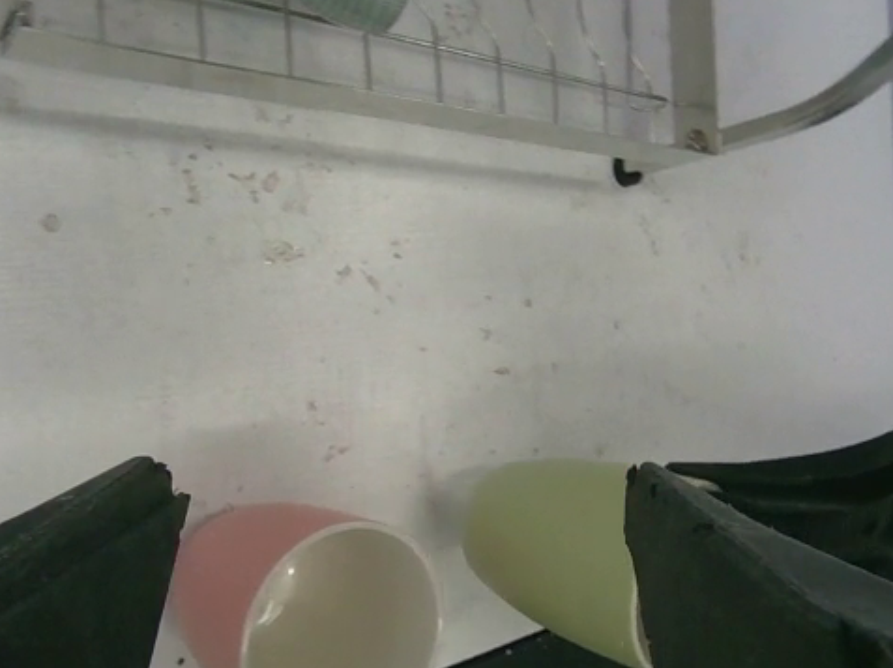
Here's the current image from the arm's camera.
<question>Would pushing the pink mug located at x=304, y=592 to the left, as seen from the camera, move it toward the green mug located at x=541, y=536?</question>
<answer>no</answer>
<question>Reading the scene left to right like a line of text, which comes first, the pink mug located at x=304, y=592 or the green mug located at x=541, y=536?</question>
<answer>the pink mug</answer>
